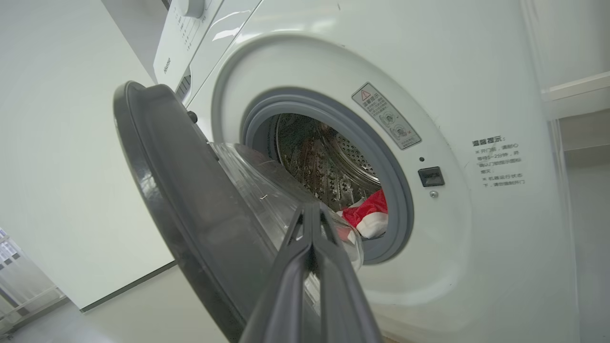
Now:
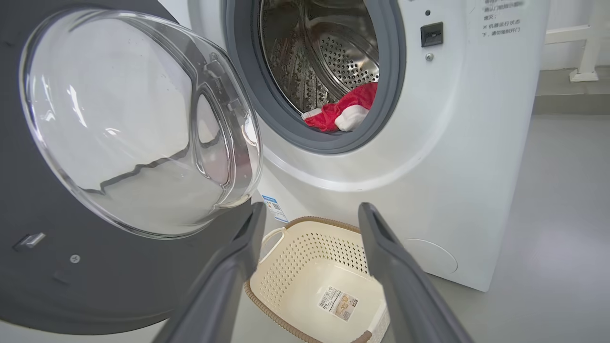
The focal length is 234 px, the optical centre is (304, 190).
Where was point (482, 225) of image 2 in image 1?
out of view
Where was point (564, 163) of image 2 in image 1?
out of view
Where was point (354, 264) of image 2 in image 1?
out of view
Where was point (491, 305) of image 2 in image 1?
out of view
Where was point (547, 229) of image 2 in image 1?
out of view
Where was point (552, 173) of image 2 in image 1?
out of view
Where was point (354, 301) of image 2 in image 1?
out of view
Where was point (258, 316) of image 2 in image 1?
out of view
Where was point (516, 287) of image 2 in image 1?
out of view
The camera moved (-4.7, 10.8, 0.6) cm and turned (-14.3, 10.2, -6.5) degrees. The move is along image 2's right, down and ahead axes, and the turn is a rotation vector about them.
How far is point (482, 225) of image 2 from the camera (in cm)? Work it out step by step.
Same point in image 1: out of view, so can't triangulate
Depth ≈ 34.7 cm
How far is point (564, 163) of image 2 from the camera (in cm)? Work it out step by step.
Same point in image 1: out of view, so can't triangulate
Depth ≈ 64.1 cm
